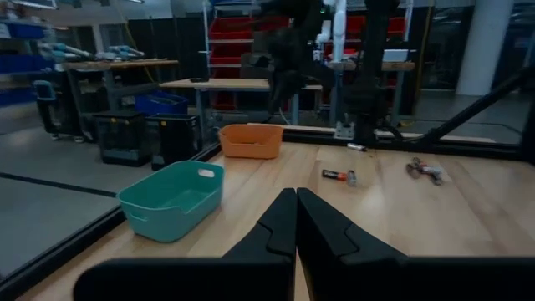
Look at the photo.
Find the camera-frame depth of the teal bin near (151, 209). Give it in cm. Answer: 35.1cm
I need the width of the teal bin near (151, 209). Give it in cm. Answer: 15.4cm
